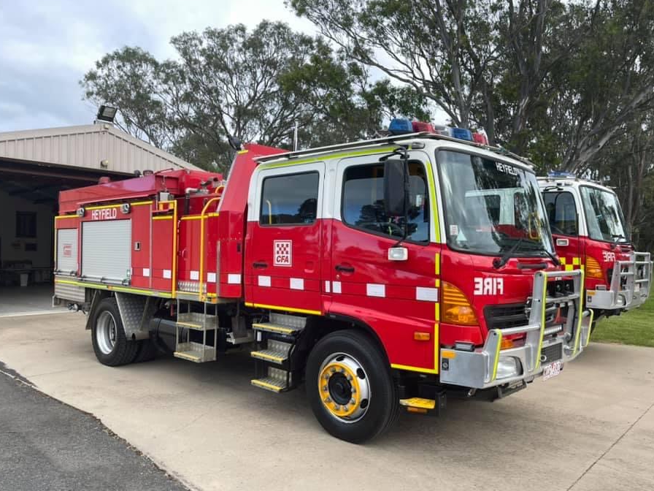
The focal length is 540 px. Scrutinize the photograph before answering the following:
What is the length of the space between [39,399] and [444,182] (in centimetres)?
501

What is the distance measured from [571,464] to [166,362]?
562 cm

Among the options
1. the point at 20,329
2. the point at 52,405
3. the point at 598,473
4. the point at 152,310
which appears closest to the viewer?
the point at 598,473

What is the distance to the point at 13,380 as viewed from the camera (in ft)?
22.4

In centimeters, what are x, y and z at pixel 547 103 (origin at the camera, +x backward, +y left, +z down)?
(-1690, -689, -445)

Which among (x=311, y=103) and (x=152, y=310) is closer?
(x=152, y=310)

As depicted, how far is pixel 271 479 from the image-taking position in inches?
161

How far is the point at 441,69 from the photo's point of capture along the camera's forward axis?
1633cm

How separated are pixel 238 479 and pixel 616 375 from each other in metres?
6.01

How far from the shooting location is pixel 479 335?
407cm

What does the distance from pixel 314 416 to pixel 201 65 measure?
1084 inches

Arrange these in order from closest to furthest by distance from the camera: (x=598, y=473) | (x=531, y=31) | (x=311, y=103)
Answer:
(x=598, y=473) < (x=531, y=31) < (x=311, y=103)

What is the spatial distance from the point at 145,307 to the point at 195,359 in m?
1.67

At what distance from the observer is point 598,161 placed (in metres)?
26.5

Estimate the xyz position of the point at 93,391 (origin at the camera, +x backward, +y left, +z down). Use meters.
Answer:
(-6.32, 2.75, 1.73)

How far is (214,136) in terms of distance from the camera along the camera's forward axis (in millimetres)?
30428

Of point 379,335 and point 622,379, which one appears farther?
point 622,379

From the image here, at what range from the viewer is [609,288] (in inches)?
311

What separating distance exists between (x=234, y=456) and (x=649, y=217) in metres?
45.1

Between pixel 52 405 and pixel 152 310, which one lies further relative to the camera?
pixel 152 310

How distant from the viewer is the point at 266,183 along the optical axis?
18.6 ft

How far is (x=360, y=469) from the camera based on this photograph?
4.29 meters

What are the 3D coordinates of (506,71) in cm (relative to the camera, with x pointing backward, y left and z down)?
(-1664, -556, -538)
